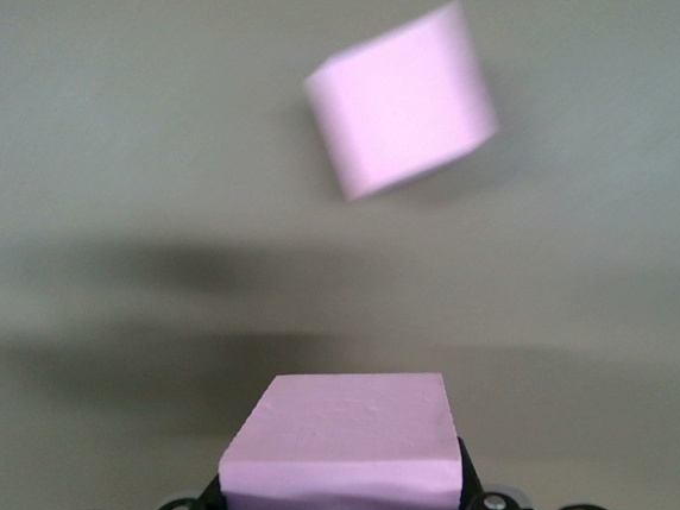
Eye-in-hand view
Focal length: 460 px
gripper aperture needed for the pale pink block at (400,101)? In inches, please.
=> Roughly 2.4in.
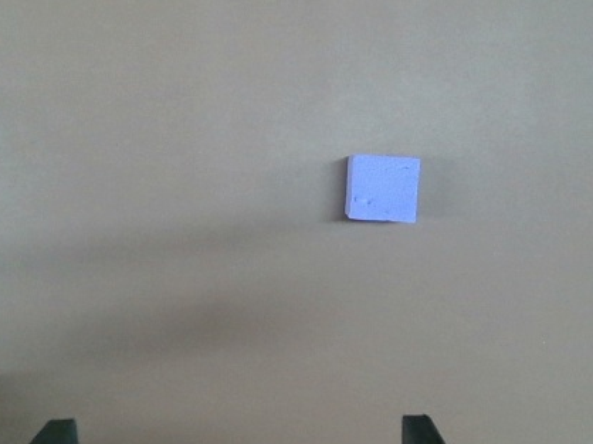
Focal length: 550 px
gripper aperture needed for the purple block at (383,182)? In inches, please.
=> Roughly 2.4in.
